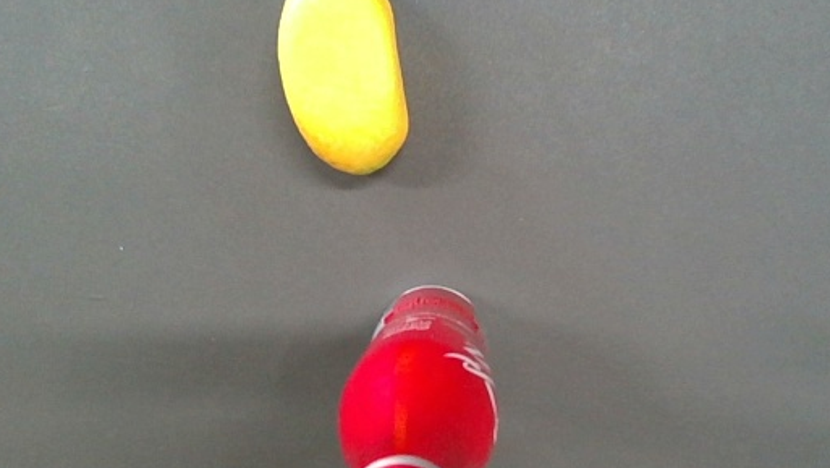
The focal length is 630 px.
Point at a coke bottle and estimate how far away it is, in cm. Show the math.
Position in the image: (418, 402)
Edge pixels: (341, 445), (491, 454)
Apparent size = sqrt((491 - 341)^2 + (454 - 445)^2) = 150 px
True size: about 4.1 cm
Depth = focal length * true size / apparent size = 630 * 4.1 / 150 = 17.2 cm
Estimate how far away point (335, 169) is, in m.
0.288
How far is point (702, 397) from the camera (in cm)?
31.2
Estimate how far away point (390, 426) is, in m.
0.155
